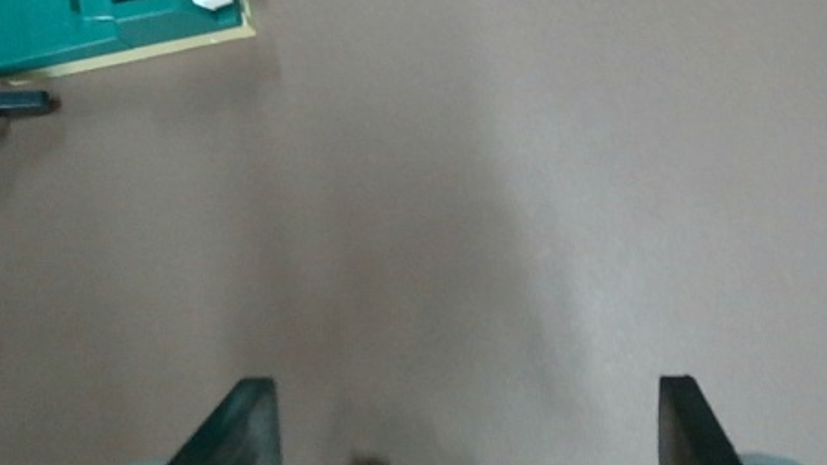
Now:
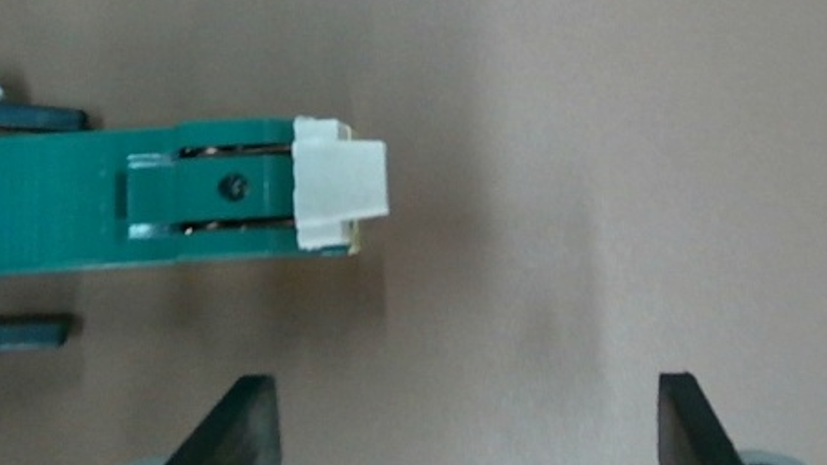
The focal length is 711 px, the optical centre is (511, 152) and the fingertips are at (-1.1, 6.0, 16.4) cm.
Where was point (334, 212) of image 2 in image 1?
out of view
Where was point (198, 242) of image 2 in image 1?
[126, 10]
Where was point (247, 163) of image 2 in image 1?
out of view
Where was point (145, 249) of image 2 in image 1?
[94, 31]
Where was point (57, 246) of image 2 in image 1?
[36, 40]
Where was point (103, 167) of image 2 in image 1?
out of view
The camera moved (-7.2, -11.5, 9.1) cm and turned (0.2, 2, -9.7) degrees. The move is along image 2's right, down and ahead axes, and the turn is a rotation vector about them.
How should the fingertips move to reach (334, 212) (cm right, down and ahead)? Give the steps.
In image 1: out of view, so can't triangulate
Depth ≈ 20.9 cm
Right of the camera = (x − centre x) × depth ÷ focal length = (334 − 511) × 20.9 ÷ 711 = -5.2 cm
Down from the camera = (y − centre y) × depth ÷ focal length = (212 − 152) × 20.9 ÷ 711 = 1.8 cm
Offset = (right, down, depth) − fingertips = (-5.2, 1.8, 20.9) − (-1.1, 6.0, 16.4) = (-4.1, -4.2, 4.5) cm
Between the fingers? no
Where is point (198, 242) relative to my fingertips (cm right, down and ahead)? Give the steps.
In image 1: (126, 10)
Lens distortion: small
Without the rotation = (126, 10) rotated by (-0.2, -2, 9.7) degrees = (124, -56)
Parallax in y = -56 − 242 = -298 px
Pixels from centre = -56 − 152 = -208 px
Depth = (focal length × move down − pixels from centre × move ahead) ÷ parallax = (711 × (-11.5) − (-208) × 9.1) ÷ (-298) = (-8176.5 − (-1892.8)) ÷ (-298) = -6283.7 ÷ (-298) = 21.1 cm
Right of the camera = (x − centre x) × depth ÷ focal length = (198 − 511) × 21.1 ÷ 711 = -9.3 cm
Down from the camera = (y − centre y) × depth ÷ focal length = (242 − 152) × 21.1 ÷ 711 = 2.7 cm
Offset = (right, down, depth) − fingertips = (-9.3, 2.7, 21.1) − (-1.1, 6.0, 16.4) = (-8.2, -3.3, 4.7) cm
Between the fingers? no
